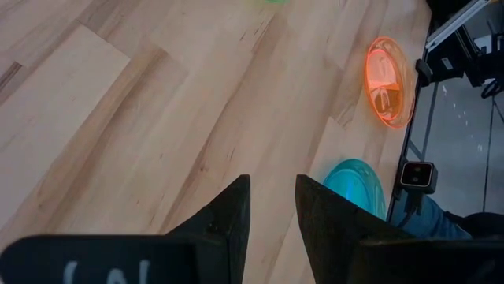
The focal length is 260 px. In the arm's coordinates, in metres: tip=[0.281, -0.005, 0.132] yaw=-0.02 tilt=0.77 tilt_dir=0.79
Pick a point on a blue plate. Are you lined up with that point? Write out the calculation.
Blue plate: at (352, 180)
Spot straight below the gripper: (175, 190)
Offset right in the picture ~ 0.252 m
Offset up in the picture ~ 0.015 m
Picture right, in the arm's axes = (cos(yaw), sin(yaw)) = (cos(-0.02), sin(-0.02)) = (1.000, -0.020)
Picture up, in the arm's axes = (-sin(yaw), cos(yaw)) = (0.020, 1.000)
Move = offset right * picture right + offset up * picture up = 0.252 * (1.000, -0.020) + 0.015 * (0.020, 1.000) = (0.252, 0.010) m
Target = tip + move = (0.281, -0.005) + (0.252, 0.010) = (0.533, 0.005) m
Distance to move = sqrt(0.252**2 + 0.010**2) = 0.252 m
Lined up (within 0.02 m)? 0.252 >= 0.02, so no
